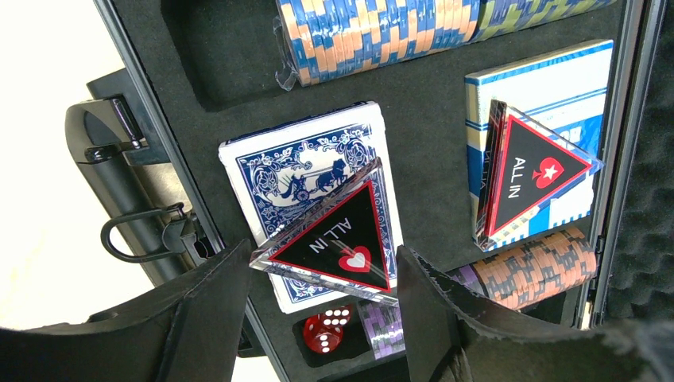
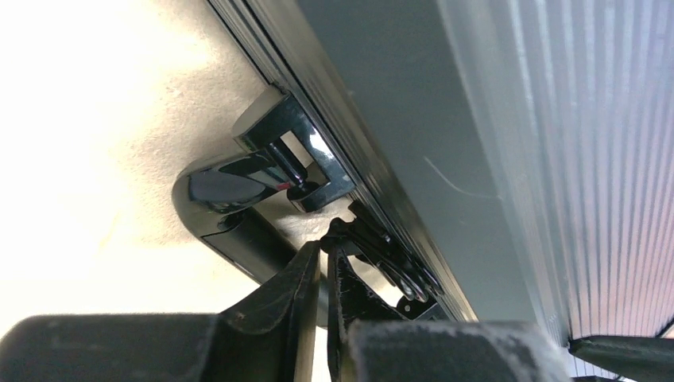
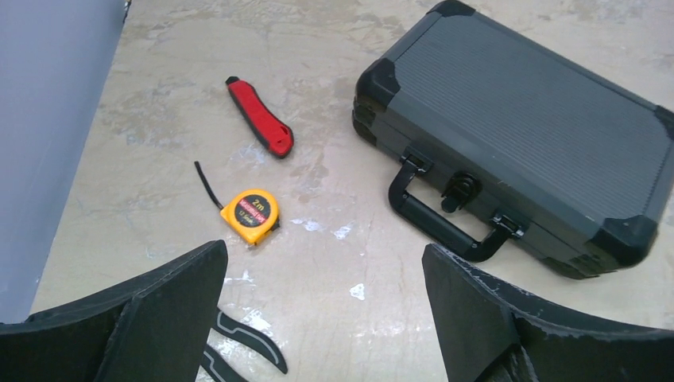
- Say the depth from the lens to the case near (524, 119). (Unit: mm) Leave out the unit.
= 366
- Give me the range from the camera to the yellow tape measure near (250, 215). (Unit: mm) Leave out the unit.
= 384
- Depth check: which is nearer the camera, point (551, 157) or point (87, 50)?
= point (551, 157)
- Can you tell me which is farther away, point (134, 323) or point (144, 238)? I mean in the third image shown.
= point (144, 238)
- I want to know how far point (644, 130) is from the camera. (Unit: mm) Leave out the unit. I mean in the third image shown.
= 369
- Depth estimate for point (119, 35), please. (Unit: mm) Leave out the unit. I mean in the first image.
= 113
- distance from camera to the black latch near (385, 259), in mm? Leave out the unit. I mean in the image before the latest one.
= 123
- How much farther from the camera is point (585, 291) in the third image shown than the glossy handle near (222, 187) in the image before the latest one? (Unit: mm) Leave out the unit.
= 279
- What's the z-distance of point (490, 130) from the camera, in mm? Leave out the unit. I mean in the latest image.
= 357
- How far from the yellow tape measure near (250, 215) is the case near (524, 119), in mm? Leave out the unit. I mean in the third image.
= 316
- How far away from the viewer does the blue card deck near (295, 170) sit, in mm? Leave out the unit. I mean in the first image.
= 140
